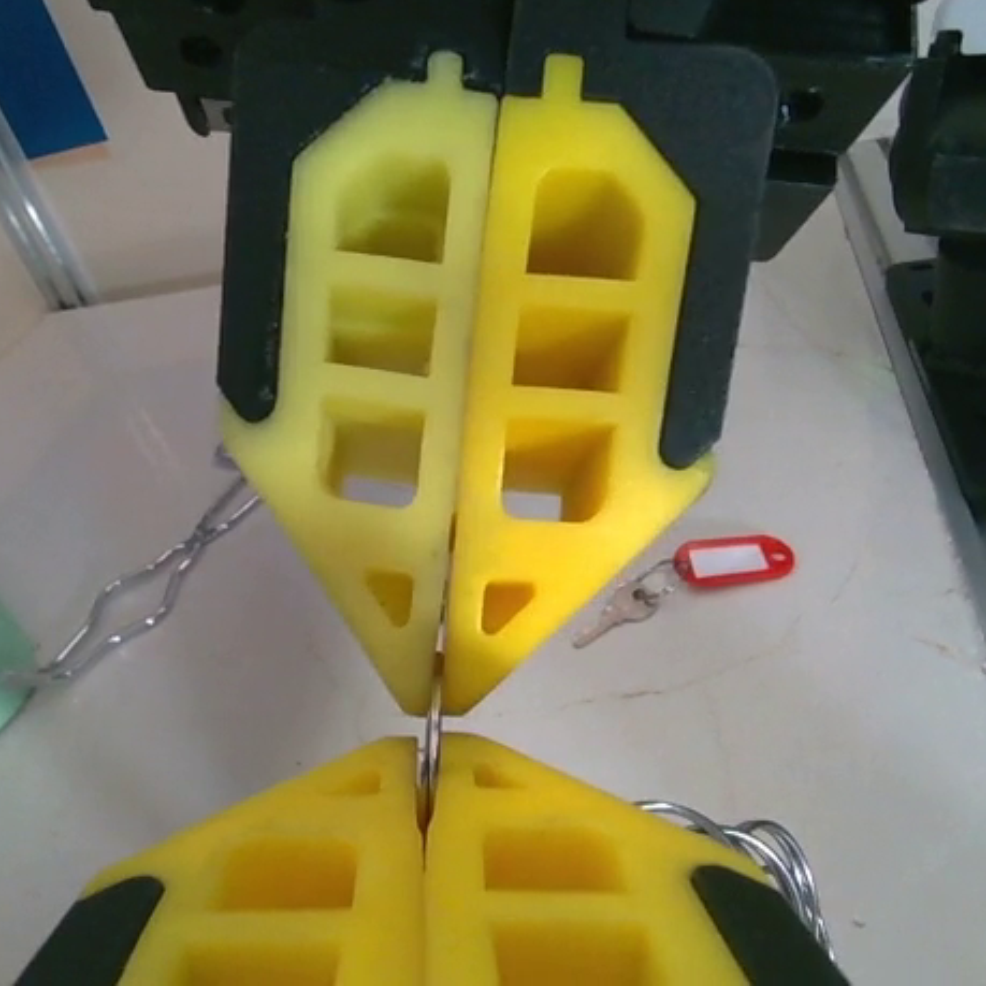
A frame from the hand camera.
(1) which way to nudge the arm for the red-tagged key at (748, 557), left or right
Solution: right
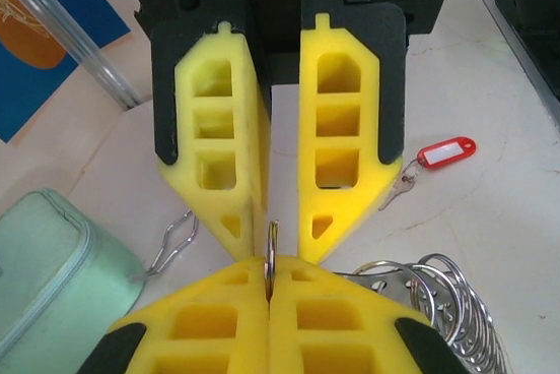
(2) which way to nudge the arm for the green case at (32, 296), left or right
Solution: left
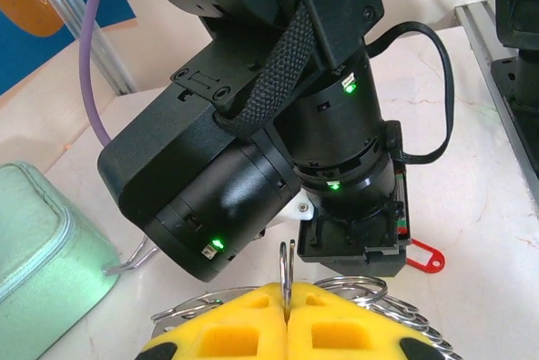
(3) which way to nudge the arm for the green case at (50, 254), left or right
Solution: left
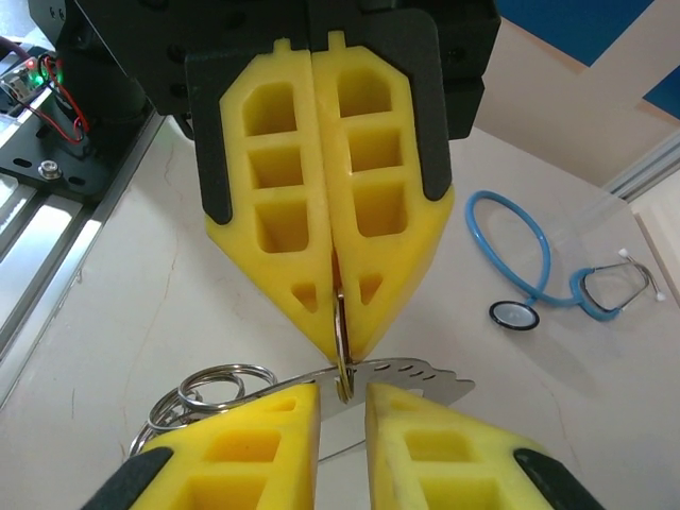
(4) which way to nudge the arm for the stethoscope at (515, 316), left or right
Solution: right
